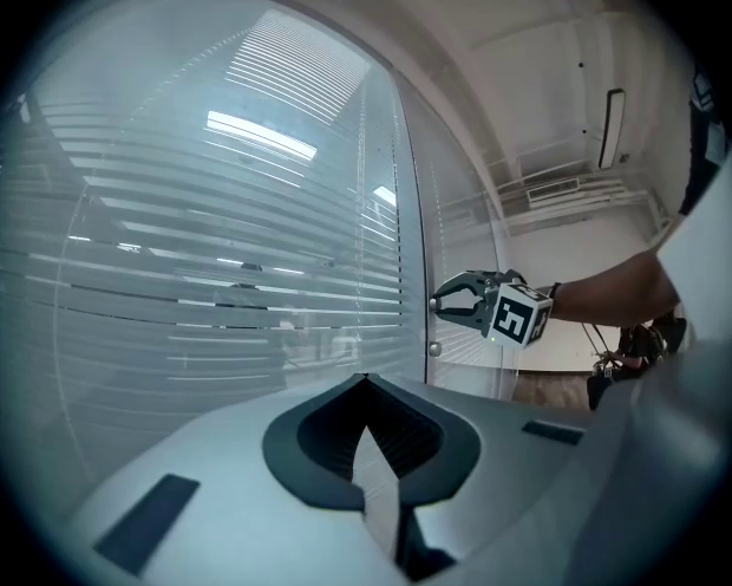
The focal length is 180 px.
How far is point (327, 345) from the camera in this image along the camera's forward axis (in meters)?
0.218

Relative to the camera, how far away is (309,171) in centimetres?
21.8

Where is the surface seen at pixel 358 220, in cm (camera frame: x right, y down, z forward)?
(-1.2, -11.6, 27.1)

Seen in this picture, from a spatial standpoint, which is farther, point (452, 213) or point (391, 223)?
point (452, 213)

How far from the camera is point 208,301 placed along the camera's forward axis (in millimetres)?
136

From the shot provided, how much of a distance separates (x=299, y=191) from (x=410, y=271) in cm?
24.4

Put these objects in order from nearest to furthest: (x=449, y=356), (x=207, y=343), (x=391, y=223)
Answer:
(x=207, y=343)
(x=391, y=223)
(x=449, y=356)

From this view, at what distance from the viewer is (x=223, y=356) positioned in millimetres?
140

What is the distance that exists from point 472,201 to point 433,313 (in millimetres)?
876

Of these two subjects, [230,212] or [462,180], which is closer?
[230,212]

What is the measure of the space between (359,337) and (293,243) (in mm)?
154

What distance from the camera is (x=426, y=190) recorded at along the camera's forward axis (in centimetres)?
44.8

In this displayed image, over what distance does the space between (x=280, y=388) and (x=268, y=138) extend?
1.039ft

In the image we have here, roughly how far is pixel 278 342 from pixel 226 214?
0.485 ft

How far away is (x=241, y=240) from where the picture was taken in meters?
0.160

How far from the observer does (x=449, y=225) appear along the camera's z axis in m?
0.534

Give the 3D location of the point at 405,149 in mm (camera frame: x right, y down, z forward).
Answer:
(109, -396, 407)

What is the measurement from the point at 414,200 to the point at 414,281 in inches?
8.18

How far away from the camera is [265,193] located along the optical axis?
17.7cm

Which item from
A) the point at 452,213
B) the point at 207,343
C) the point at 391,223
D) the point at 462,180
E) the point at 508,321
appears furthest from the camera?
the point at 462,180

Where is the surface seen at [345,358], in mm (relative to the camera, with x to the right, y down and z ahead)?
(-28, 90, 234)

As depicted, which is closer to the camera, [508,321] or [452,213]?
[508,321]

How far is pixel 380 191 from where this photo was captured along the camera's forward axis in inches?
12.41
